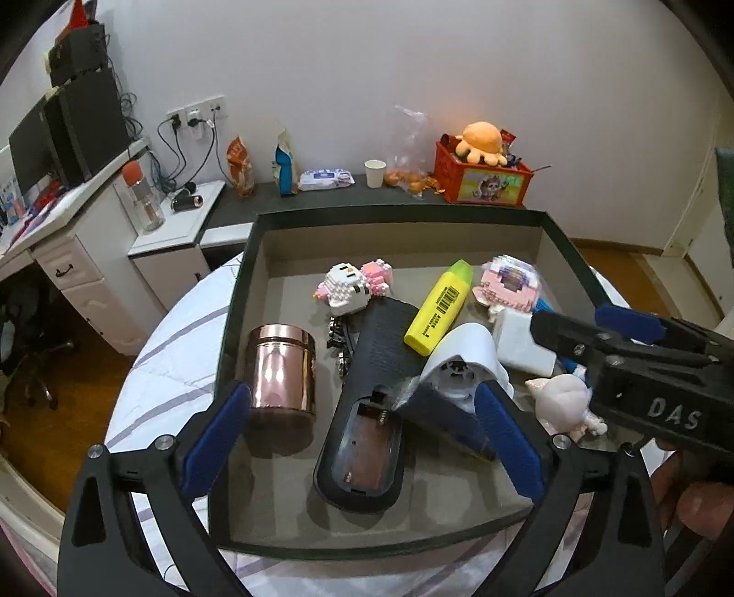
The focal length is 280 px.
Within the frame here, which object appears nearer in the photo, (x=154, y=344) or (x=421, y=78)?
(x=154, y=344)

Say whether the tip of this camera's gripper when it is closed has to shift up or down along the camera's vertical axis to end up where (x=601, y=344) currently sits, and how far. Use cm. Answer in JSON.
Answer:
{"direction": "up", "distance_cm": 1.8}

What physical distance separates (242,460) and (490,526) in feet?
0.525

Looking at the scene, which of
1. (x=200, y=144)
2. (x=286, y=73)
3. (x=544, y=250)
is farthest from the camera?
(x=200, y=144)

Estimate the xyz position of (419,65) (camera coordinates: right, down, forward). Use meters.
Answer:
(0.205, -0.811, 0.702)

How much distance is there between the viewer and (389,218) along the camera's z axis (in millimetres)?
231

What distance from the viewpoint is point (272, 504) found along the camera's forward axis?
132mm

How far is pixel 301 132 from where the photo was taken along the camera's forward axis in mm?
874

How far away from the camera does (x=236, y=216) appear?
2.801 ft

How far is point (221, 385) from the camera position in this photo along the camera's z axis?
5.16 inches

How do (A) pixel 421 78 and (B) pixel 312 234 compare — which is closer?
(B) pixel 312 234

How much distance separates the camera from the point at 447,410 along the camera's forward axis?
0.448 feet

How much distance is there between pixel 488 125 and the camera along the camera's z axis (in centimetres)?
75.0

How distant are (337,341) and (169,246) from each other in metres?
0.824

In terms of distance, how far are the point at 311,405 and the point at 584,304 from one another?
0.766ft

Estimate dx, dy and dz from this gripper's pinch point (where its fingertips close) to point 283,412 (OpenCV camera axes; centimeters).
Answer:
(-3.9, 2.2, 0.4)

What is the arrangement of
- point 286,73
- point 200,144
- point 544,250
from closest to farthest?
point 544,250 < point 286,73 < point 200,144

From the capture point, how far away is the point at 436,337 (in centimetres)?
18.0

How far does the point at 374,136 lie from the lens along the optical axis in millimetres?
912

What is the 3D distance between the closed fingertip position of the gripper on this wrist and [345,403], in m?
0.027

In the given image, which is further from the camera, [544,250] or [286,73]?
[286,73]

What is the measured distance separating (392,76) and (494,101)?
413 millimetres

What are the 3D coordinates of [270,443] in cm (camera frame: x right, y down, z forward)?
(-5.6, 9.0, 15.7)

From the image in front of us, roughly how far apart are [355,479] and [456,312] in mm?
134

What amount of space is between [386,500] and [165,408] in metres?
0.168

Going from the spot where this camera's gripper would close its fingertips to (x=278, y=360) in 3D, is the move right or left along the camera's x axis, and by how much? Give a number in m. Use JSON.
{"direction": "left", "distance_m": 0.044}

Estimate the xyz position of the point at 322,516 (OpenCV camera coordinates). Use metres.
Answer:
(-0.022, 0.125, 0.129)
